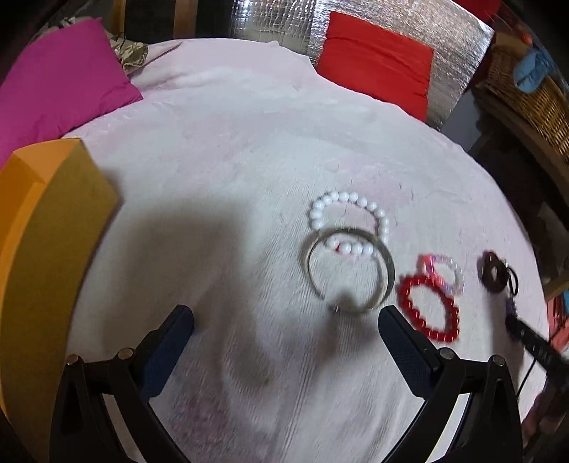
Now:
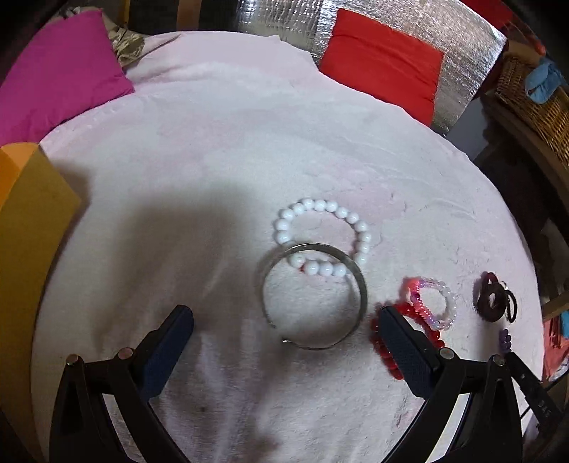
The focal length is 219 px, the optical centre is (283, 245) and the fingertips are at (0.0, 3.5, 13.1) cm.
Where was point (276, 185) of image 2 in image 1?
[303, 180]
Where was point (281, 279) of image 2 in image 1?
[322, 259]
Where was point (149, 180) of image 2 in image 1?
[184, 178]
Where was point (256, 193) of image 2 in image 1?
[287, 188]
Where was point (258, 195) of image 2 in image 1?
[289, 190]
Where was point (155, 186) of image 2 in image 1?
[191, 183]
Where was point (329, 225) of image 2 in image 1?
[353, 213]
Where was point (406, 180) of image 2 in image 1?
[410, 172]
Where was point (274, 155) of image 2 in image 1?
[295, 153]
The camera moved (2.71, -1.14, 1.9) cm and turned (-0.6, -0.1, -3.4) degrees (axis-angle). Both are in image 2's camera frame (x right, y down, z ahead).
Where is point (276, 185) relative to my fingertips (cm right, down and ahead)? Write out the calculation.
Match in image 1: (303, 180)
Lens distortion: small
Corrected for the turn = (303, 180) rotated by (0.6, 0.1, 3.4) degrees = (307, 179)
Parallax in x = 307 - 276 = 31 px
Pixels from centre = 307 - 283 = 24 px
Depth = (focal length * move right - pixels from centre * move ahead) / parallax = (219 * 2.71 - 24 * 1.9) / 31 = (593.49 - 45.6) / 31 = 547.89 / 31 = 17.7 cm
Right of the camera = (x - centre x) * depth / focal length = (276 - 283) * 17.7 / 219 = -0.6 cm
Down from the camera = (y - centre y) * depth / focal length = (185 - 245) * 17.7 / 219 = -4.8 cm
From the fingertips = (right, down, depth) - fingertips = (-0.6, -4.8, 17.7) - (0.0, 3.5, 13.1) = (-0.6, -8.3, 4.6) cm
Between the fingers? no
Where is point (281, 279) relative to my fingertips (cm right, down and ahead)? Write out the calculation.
Match in image 1: (322, 259)
Lens distortion: small
Corrected for the turn = (322, 259) rotated by (0.6, 0.1, 3.4) degrees = (322, 259)
Parallax in x = 322 - 281 = 41 px
Pixels from centre = 322 - 283 = 39 px
Depth = (focal length * move right - pixels from centre * move ahead) / parallax = (219 * 2.71 - 39 * 1.9) / 41 = (593.49 - 74.1) / 41 = 519.39 / 41 = 12.7 cm
Right of the camera = (x - centre x) * depth / focal length = (281 - 283) * 12.7 / 219 = -0.1 cm
Down from the camera = (y - centre y) * depth / focal length = (279 - 245) * 12.7 / 219 = 2.0 cm
From the fingertips = (right, down, depth) - fingertips = (-0.1, 2.0, 12.7) - (0.0, 3.5, 13.1) = (-0.1, -1.5, -0.4) cm
Between the fingers? maybe
